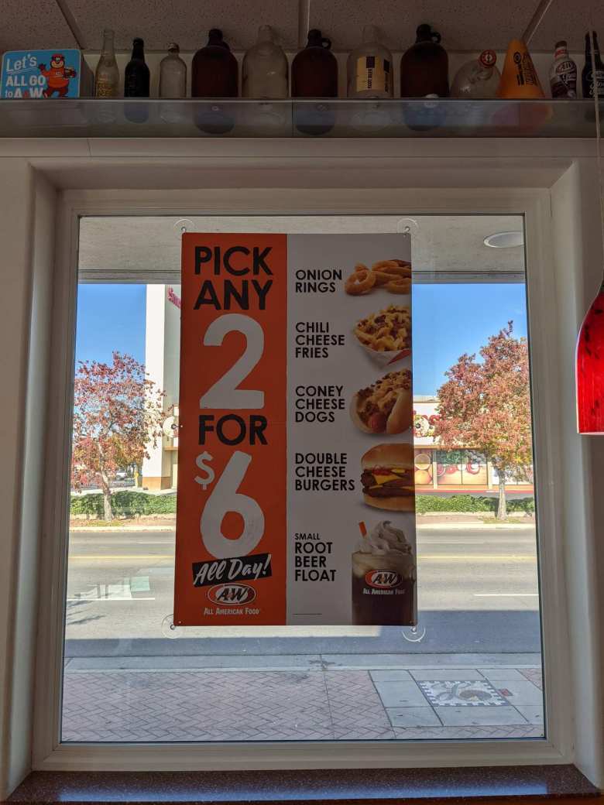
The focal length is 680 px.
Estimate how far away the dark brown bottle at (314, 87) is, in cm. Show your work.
Endpoints: (314, 29), (314, 136)
Actual size ≈ 27.5 cm
Size in the image = 136 - 29 = 107 px
Depth = focal length · actual size / size in the image = 680 · 27.5 / 107 = 174.8 cm
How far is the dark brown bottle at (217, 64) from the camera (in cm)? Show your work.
Endpoints: (214, 28), (214, 99)
Actual size ≈ 18.0 cm
Size in the image = 99 - 28 = 71 px
Depth = focal length · actual size / size in the image = 680 · 18.0 / 71 = 172.4 cm
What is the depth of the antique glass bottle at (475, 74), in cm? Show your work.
Endpoints: (453, 77), (500, 77)
Actual size ≈ 11.9 cm
Size in the image = 500 - 453 = 47 px
Depth = focal length · actual size / size in the image = 680 · 11.9 / 47 = 172.2 cm
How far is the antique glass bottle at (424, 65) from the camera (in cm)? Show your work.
Endpoints: (423, 23), (425, 97)
Actual size ≈ 19.2 cm
Size in the image = √((425 - 423)² + (97 - 23)²) = 74 px
Depth = focal length · actual size / size in the image = 680 · 19.2 / 74 = 176.4 cm
